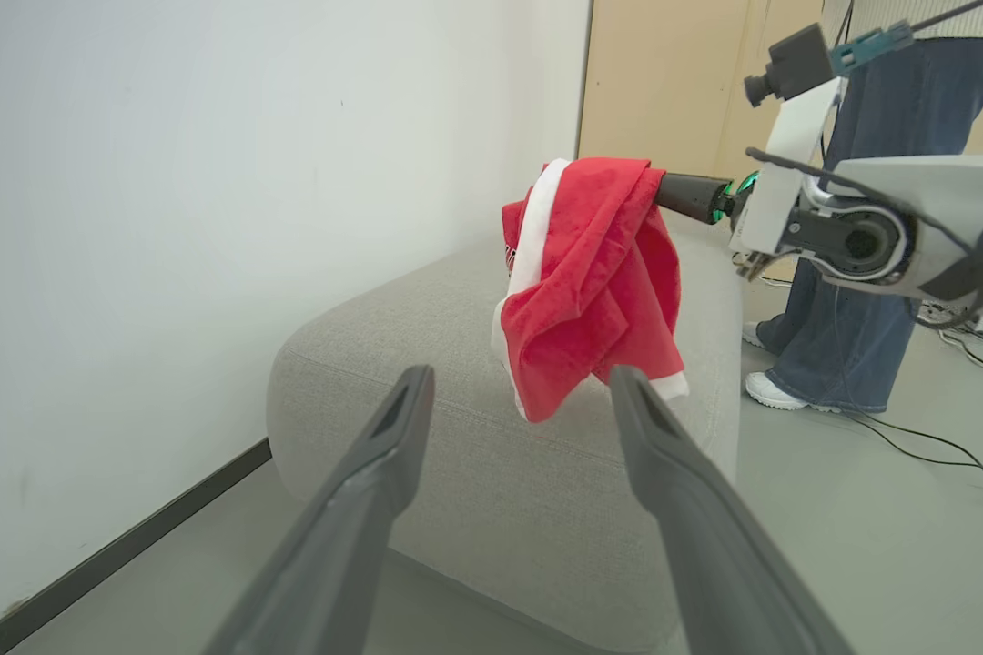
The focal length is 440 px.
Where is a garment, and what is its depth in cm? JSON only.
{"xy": [586, 312], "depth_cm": 30.0}
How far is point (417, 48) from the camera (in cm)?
89.1
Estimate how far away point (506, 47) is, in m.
1.204
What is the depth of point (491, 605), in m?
0.510
